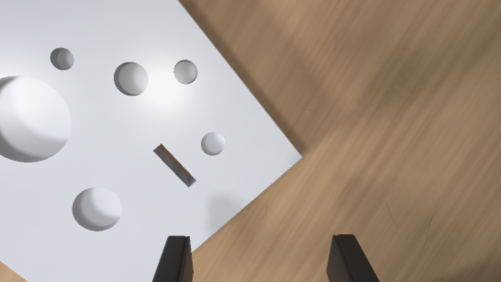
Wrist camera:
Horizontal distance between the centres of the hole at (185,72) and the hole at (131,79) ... 0.027 metres
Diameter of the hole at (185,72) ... 0.012 metres
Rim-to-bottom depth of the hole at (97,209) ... 0.006 metres
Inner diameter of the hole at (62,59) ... 0.010 metres
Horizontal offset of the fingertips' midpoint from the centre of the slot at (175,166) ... 0.046 metres
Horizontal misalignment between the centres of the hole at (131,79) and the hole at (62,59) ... 0.032 metres
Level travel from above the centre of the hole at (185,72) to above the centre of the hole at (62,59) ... 0.057 metres
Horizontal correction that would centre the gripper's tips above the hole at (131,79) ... 0.093 metres
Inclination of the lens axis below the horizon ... 73 degrees
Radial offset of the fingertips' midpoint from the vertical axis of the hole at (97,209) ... 0.077 metres
